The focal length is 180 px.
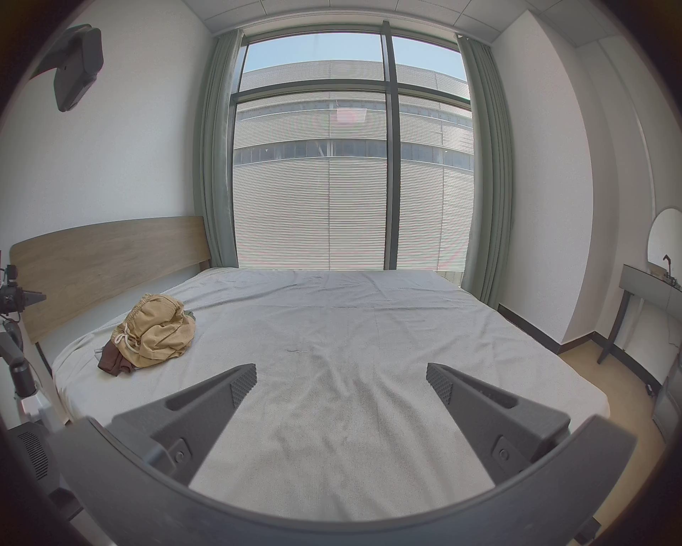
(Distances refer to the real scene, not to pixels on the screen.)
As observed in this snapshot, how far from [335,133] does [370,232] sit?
0.914 metres

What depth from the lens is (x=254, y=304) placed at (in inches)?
33.20

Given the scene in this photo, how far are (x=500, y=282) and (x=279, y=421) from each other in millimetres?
1902

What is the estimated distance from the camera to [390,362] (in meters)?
0.479

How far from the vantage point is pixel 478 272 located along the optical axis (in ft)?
4.459

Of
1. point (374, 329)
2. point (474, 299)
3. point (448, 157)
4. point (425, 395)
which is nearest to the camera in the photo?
point (425, 395)

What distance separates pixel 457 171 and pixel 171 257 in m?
2.366

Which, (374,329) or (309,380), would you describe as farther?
(374,329)

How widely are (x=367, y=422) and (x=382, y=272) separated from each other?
1.163 metres

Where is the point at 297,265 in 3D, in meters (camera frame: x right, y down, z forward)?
(-0.376, -0.070, 1.592)

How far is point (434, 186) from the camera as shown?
1351 mm

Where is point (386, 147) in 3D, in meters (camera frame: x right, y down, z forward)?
(0.391, -1.074, 1.366)

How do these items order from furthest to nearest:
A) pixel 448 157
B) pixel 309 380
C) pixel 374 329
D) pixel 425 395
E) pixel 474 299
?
pixel 448 157 > pixel 474 299 > pixel 374 329 > pixel 309 380 > pixel 425 395

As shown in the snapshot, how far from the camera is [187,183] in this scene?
3.938 ft

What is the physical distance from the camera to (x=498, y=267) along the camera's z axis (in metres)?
1.305

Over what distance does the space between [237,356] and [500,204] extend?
1.976 m

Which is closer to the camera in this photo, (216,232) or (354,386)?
(354,386)

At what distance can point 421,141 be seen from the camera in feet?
4.156

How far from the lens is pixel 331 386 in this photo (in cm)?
40.6

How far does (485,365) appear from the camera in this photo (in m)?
0.412

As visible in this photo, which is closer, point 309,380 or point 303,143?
point 309,380

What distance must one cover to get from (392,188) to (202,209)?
1608 millimetres

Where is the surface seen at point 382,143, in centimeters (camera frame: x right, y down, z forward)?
(35.4, -111.0, 135.7)
